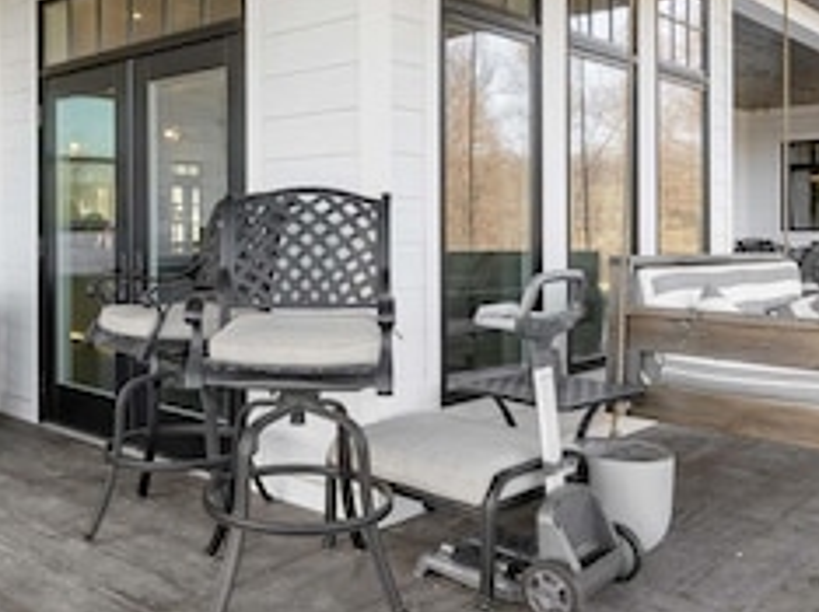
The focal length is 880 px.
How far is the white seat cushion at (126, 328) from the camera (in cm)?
343.4
